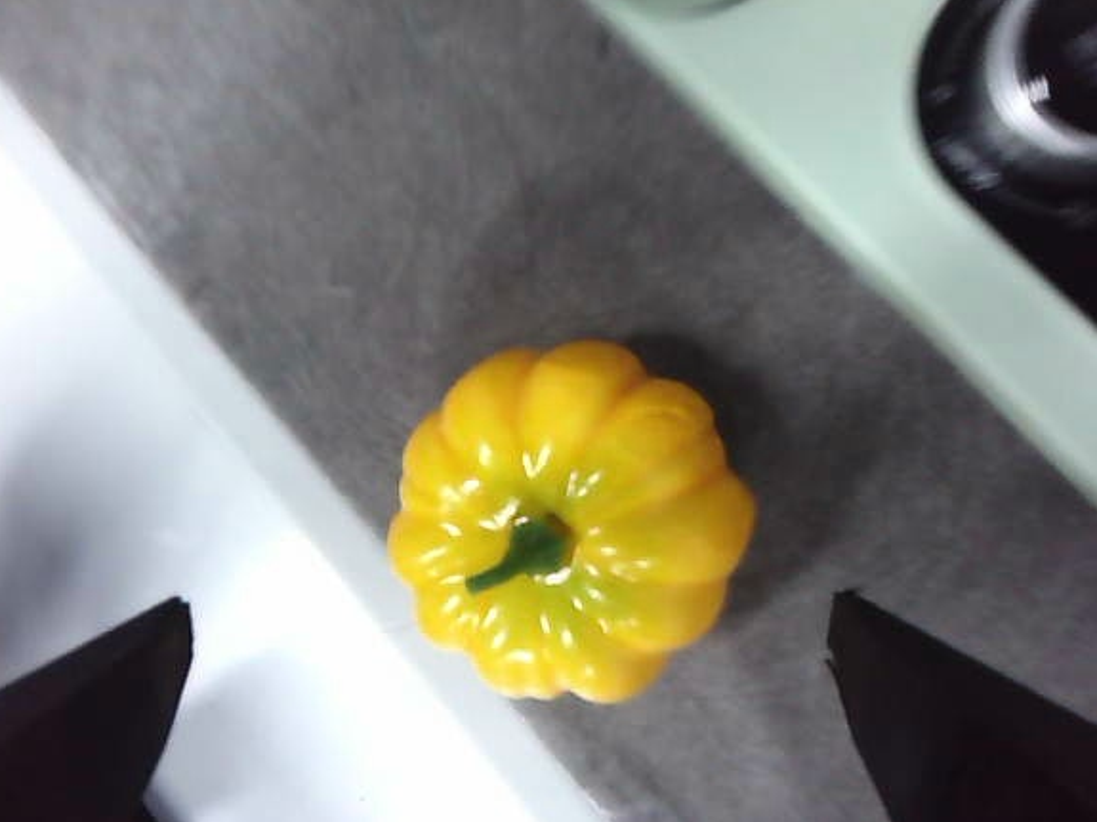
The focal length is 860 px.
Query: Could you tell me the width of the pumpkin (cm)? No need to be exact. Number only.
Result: 8
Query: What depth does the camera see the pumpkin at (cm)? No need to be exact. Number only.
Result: 18
